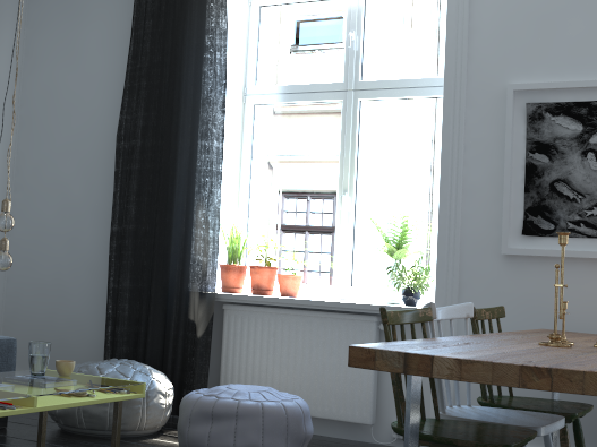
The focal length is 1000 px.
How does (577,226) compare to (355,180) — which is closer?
(577,226)

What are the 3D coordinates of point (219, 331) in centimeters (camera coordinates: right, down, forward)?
(-49, 66, 613)

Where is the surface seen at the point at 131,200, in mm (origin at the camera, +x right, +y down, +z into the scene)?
(-1037, -142, 6162)

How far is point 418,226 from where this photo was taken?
5.98 metres

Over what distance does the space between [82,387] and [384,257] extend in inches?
157

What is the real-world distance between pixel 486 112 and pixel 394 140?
2.86 feet

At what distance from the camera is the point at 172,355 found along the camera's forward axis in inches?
235

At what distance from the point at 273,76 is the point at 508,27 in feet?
5.76

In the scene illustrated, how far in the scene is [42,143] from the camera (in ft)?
22.2

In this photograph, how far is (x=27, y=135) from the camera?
683cm

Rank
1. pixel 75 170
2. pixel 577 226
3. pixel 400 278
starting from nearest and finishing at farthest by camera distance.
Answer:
pixel 577 226
pixel 400 278
pixel 75 170

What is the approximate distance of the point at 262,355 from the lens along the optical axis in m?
5.88

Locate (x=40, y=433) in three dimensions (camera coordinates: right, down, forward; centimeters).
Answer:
(-118, 96, 453)

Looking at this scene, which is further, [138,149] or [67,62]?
[67,62]

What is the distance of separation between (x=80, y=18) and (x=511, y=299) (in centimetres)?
346

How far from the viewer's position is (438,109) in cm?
597

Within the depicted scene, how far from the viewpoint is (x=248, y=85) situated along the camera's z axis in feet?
21.6

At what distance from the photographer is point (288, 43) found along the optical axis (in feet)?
21.2

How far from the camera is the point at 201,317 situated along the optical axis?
5.86m

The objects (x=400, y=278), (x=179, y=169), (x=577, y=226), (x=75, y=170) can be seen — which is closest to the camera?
(x=577, y=226)

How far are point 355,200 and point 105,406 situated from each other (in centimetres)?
200

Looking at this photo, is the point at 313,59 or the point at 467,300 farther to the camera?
the point at 313,59

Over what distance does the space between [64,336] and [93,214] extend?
83 centimetres
